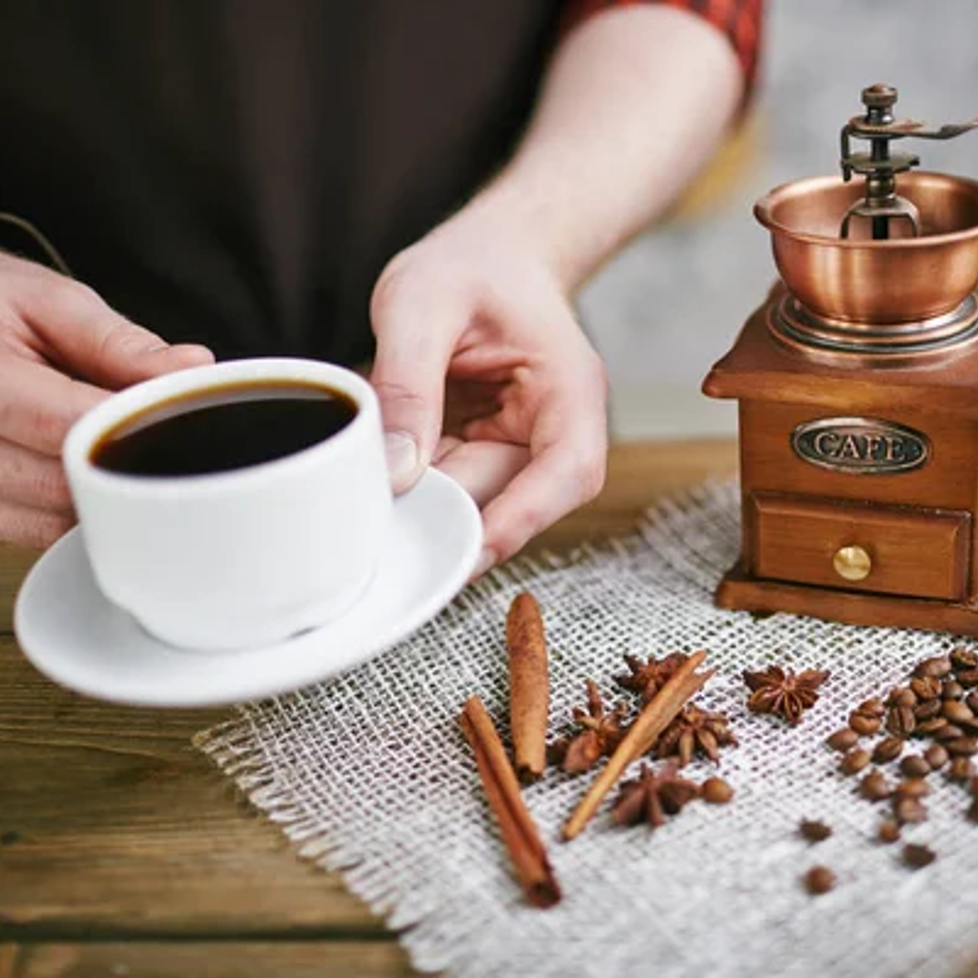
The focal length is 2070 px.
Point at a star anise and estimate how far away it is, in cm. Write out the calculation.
Pixel: (783, 690)
Edges: (751, 693), (825, 680)
Size in pixels = √((825 - 751)² + (693 - 680)²) = 75 px
Actual size ≈ 2.5 cm
Distance = focal length × actual size / size in pixels = 2070 × 2.5 / 75 = 69.0 cm
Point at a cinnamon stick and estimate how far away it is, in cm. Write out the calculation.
Pixel: (509, 808)
Edges: (468, 700), (546, 905)
Size in pixels = √((546 - 468)² + (905 - 700)²) = 219 px
Actual size ≈ 6.8 cm
Distance = focal length × actual size / size in pixels = 2070 × 6.8 / 219 = 64.3 cm
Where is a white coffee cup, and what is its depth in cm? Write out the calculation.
Pixel: (233, 517)
Edges: (81, 526), (392, 502)
Size in pixels = √((392 - 81)² + (526 - 502)²) = 312 px
Actual size ≈ 9.3 cm
Distance = focal length × actual size / size in pixels = 2070 × 9.3 / 312 = 61.7 cm
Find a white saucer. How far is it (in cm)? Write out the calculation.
Pixel: (267, 671)
Edges: (33, 661), (473, 568)
Size in pixels = √((473 - 33)² + (661 - 568)²) = 450 px
Actual size ≈ 14.0 cm
Distance = focal length × actual size / size in pixels = 2070 × 14.0 / 450 = 64.4 cm
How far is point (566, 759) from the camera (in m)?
0.67
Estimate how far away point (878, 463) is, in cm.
72.6
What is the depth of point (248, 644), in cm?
63.9
